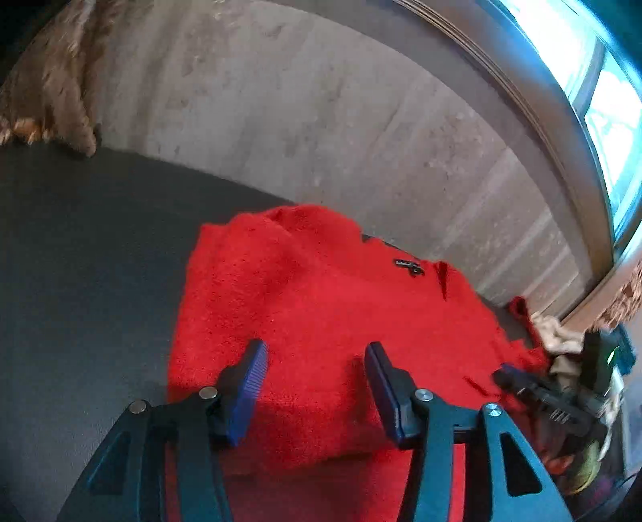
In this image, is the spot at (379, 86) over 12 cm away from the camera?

Yes.

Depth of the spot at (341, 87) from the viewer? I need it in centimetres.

24.3 cm.

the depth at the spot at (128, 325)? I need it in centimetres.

11.0 cm.

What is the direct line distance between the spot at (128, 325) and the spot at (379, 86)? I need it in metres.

0.352 m.

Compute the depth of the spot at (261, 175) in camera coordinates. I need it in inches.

13.1 in.

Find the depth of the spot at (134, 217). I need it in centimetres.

16.2 cm.

